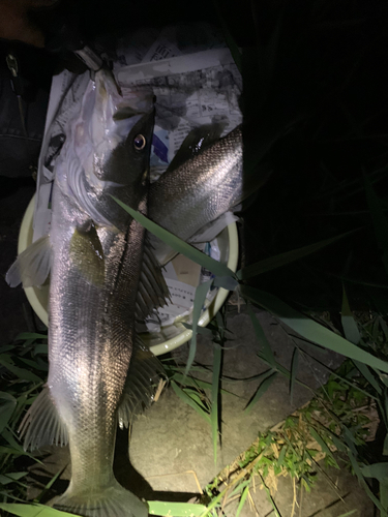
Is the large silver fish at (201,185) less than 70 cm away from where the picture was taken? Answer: yes
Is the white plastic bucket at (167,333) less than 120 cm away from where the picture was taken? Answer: yes
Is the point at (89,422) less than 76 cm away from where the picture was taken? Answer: yes
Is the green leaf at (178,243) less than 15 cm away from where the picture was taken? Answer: no
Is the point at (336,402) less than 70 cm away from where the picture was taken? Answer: yes
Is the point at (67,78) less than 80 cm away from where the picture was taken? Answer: yes
